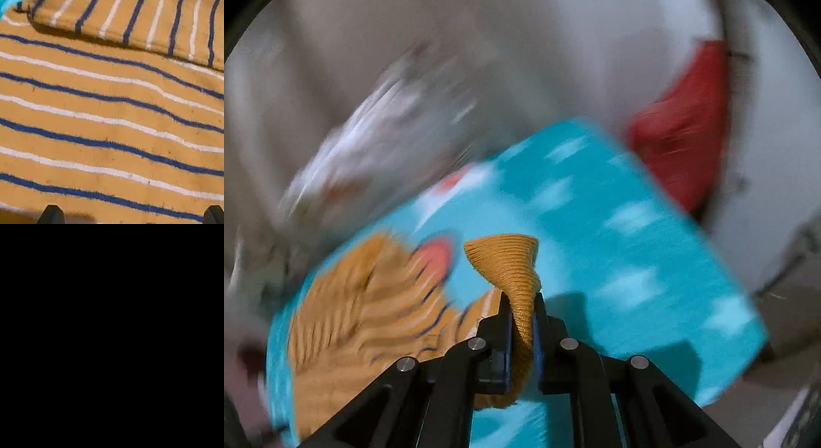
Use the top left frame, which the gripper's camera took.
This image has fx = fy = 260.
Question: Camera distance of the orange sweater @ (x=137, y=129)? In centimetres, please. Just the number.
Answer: 20.5

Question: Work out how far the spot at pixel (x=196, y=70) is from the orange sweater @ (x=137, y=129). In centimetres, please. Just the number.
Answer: 9.4

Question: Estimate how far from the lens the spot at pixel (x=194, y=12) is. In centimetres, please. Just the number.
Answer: 26.6

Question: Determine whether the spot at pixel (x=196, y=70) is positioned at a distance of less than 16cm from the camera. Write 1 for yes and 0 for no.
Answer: 0

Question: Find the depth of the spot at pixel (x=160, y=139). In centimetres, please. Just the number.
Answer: 20.8

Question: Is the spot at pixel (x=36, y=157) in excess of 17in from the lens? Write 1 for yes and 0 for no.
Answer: 0

